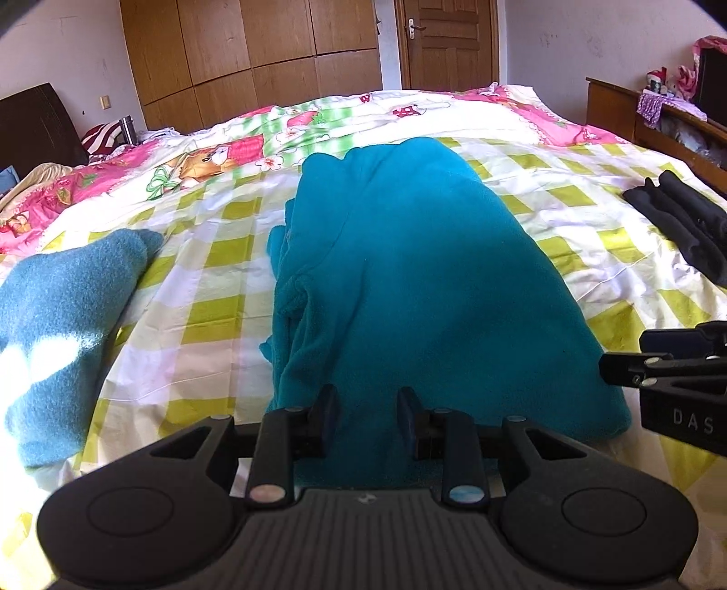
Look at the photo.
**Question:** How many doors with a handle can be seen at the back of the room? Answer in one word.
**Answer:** One

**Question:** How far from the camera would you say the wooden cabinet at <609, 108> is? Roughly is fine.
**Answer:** About 1015mm

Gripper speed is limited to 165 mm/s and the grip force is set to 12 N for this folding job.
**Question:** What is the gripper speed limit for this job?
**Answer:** The gripper speed limit is 165 mm/s.

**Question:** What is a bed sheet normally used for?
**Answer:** It is used to cover a mattress so a person can sleep on it comfortably.

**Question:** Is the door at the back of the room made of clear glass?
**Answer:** No, it's brown and looks wooden.

